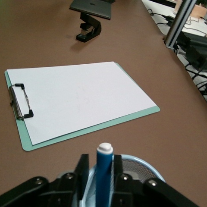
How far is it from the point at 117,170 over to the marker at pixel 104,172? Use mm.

About 22 mm

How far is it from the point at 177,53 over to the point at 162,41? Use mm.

About 100 mm

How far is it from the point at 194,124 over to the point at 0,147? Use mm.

About 404 mm

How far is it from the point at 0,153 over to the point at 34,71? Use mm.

About 219 mm

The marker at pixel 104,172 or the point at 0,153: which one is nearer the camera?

The marker at pixel 104,172

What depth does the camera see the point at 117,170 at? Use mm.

About 127 mm

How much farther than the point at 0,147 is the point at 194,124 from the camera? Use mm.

About 136 mm

